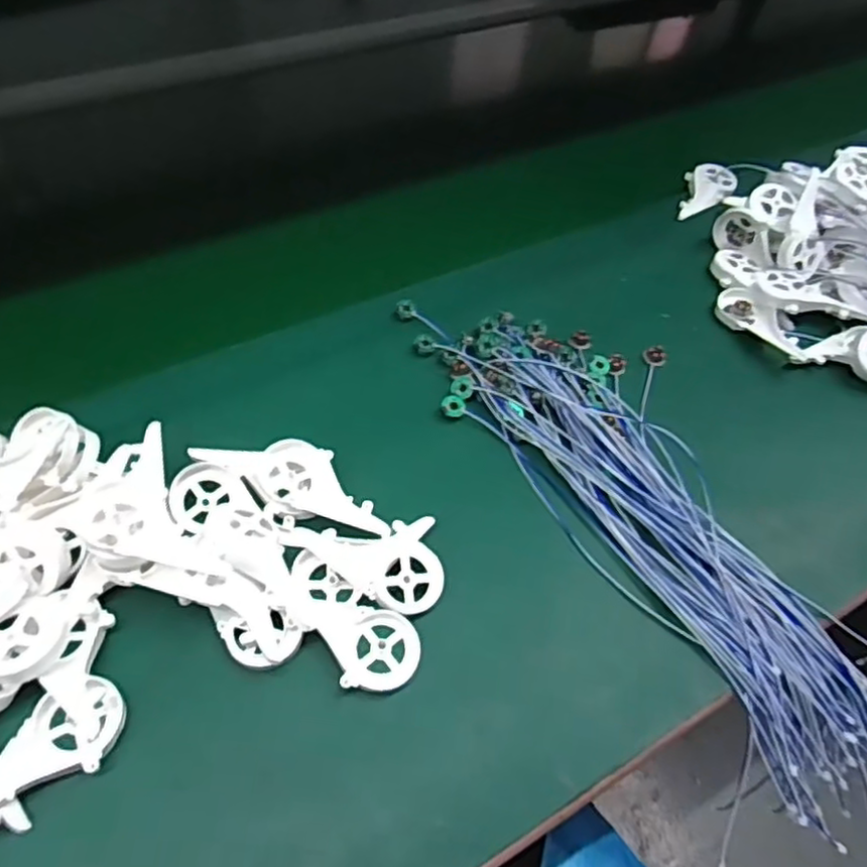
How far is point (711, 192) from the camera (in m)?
0.682
